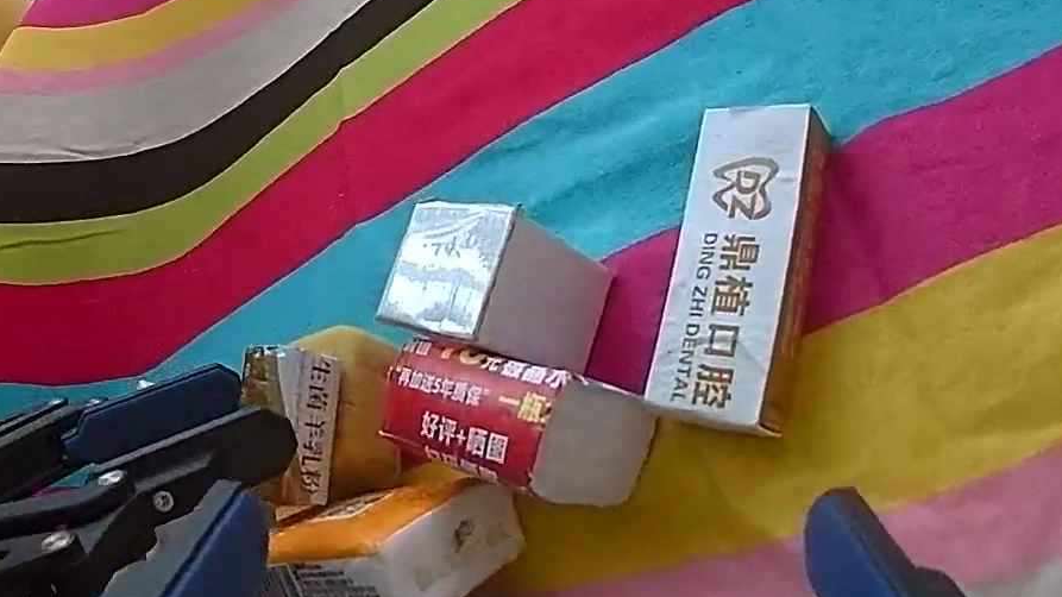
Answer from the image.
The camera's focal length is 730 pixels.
the red box at x=550, y=433 real-world length:
66mm
grip width for the red box at x=550, y=433:
27mm
